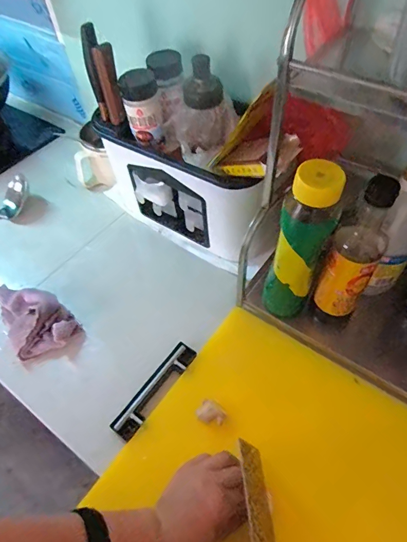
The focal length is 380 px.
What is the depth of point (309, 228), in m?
0.477
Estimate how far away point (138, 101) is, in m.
0.571
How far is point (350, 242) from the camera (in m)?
0.468
